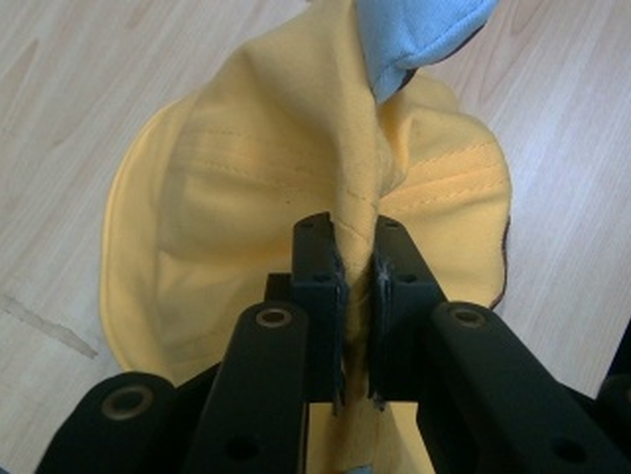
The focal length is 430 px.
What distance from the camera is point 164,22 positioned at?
0.914 ft

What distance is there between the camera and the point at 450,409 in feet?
0.221

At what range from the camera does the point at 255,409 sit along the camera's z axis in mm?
54

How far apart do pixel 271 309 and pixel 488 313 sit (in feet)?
0.125

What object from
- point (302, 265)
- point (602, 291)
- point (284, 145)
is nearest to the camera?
point (302, 265)

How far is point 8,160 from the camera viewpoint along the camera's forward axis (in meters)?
0.269

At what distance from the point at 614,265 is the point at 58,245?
33.0cm

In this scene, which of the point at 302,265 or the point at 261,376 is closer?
the point at 261,376

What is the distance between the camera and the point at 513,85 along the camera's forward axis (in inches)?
10.36

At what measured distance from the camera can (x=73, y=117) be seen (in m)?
0.272

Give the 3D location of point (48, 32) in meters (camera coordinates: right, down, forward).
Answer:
(-0.179, -0.137, 0.281)

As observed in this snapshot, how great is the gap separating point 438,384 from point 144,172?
0.231 meters

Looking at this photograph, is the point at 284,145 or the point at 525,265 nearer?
the point at 284,145

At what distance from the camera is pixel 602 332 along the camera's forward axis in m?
0.242

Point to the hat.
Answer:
(312, 166)

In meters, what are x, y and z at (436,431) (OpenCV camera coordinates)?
(0.021, 0.033, 0.073)

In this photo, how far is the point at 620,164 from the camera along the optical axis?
25.5 centimetres
